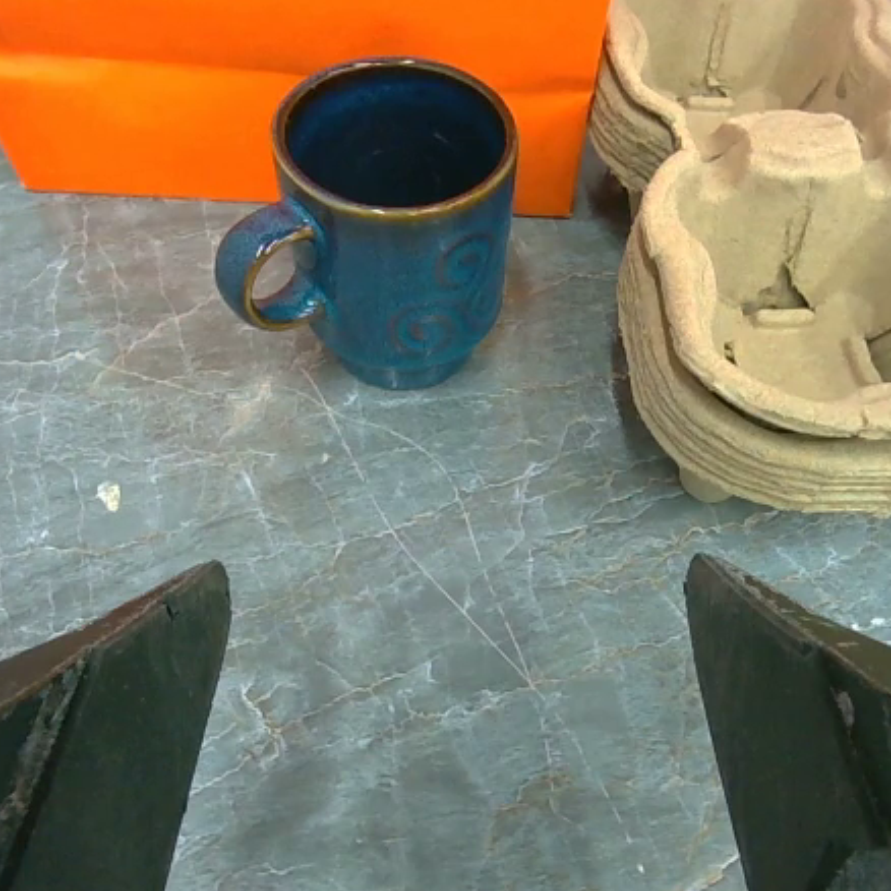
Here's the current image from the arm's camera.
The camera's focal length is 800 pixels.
1. the dark blue mug, width
About 6.8 cm across.
2. For this image, determine the depth of the cardboard cup carriers.
The camera is 24.1 cm from the cardboard cup carriers.
